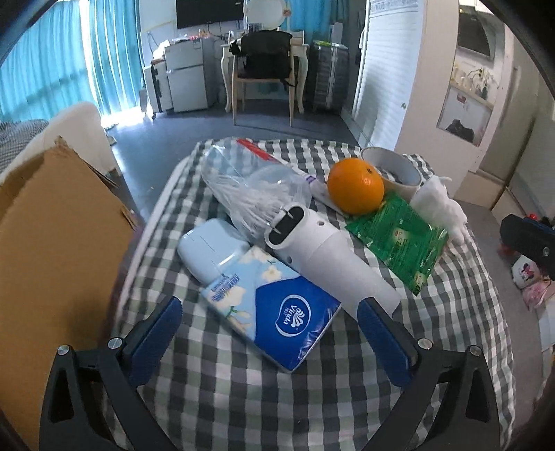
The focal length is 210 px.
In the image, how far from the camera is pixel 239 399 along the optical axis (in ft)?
0.323

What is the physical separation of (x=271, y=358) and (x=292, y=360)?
1.1 cm

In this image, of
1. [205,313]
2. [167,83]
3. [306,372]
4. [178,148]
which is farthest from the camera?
[167,83]

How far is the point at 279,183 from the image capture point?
5.81 inches

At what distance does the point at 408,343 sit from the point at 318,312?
61 mm

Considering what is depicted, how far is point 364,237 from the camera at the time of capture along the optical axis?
0.578ft

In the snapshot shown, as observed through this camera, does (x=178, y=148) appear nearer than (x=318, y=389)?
No

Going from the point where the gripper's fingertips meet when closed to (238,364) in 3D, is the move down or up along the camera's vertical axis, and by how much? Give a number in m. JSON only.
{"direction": "down", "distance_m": 0.042}

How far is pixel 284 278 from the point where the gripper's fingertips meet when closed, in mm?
14

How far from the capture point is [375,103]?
1.049 meters

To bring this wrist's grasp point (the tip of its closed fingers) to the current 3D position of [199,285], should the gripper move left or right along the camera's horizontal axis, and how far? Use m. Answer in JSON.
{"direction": "left", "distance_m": 0.051}

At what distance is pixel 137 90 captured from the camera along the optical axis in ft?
6.259

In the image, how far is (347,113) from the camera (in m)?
1.597

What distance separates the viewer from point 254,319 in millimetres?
114

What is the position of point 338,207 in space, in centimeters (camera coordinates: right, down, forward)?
(6.6, -2.8, 19.2)

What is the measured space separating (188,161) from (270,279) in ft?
0.659

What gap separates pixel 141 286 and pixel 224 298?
75 millimetres

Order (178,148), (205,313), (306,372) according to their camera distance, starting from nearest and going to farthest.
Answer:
(306,372)
(205,313)
(178,148)

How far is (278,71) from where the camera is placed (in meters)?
1.135

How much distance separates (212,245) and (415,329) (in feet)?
0.545

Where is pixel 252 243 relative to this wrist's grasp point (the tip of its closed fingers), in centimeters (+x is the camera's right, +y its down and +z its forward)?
(-1.2, -3.1, 2.2)

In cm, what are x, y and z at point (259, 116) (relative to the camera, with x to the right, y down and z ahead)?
(-8.1, -107.2, 166.8)

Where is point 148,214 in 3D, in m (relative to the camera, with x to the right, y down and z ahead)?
(-0.600, -0.114, 0.940)

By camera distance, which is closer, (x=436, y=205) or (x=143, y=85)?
(x=436, y=205)

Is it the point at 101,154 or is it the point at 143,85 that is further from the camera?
the point at 143,85

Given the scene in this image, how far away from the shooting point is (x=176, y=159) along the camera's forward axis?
1249 mm

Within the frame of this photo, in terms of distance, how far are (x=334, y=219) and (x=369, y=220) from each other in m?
0.033
